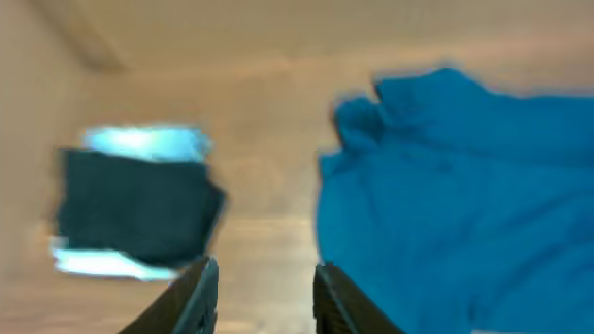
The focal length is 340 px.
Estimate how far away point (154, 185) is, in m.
0.543
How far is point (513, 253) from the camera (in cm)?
48.1
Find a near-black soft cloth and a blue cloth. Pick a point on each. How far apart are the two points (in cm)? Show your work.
Near-black soft cloth: at (139, 209), depth ≈ 53.5 cm
Blue cloth: at (458, 201), depth ≈ 53.1 cm
Difference across the image ≈ 50.9 cm
Depth difference = 53.5 − 53.1 = 0.4 cm
Total distance = √(difference across the image² + depth difference²) = √(50.9² + 0.4²) = 50.9 cm
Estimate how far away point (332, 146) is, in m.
0.621
